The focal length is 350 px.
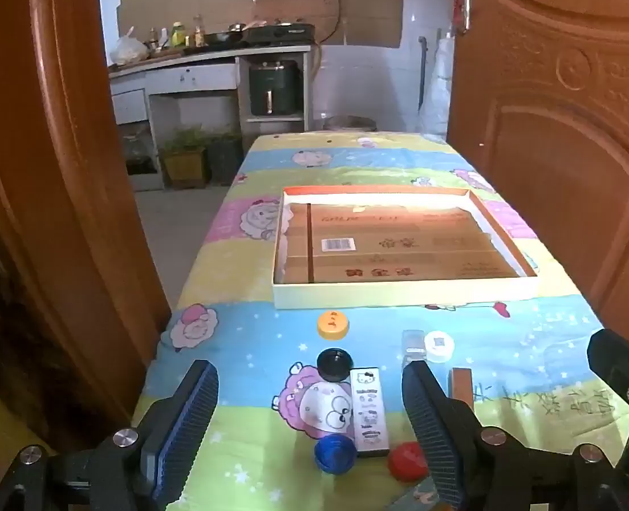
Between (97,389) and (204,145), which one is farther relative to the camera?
(204,145)

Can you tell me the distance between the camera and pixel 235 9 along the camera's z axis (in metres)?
1.71

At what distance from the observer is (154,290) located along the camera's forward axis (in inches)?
13.04

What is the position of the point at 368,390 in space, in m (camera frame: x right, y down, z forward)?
(0.044, 0.109, 0.267)

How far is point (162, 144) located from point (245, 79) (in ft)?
1.97

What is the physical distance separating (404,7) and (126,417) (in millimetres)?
2259

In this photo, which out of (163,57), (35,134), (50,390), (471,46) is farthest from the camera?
(163,57)

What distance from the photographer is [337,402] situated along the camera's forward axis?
0.885 ft

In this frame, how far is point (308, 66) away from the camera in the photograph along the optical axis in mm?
1519

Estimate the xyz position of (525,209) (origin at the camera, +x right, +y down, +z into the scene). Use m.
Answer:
(0.513, -0.118, 0.742)

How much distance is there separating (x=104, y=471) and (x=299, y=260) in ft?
1.20

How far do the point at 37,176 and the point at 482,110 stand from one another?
95.4 centimetres

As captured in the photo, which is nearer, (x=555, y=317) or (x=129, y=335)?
(x=129, y=335)

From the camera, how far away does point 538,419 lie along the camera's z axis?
0.773 feet

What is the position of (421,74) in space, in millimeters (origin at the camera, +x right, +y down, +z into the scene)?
(651, -1109, 1879)

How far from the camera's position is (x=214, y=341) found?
0.32 meters

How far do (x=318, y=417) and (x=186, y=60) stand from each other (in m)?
1.70

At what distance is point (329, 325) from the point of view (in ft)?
1.07

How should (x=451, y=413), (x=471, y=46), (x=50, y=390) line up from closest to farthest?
(x=451, y=413)
(x=50, y=390)
(x=471, y=46)

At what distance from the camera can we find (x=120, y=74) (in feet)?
4.74

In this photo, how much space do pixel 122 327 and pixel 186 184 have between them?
1732 millimetres

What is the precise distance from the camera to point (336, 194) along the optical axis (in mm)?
527

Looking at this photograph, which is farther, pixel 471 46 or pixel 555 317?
pixel 471 46
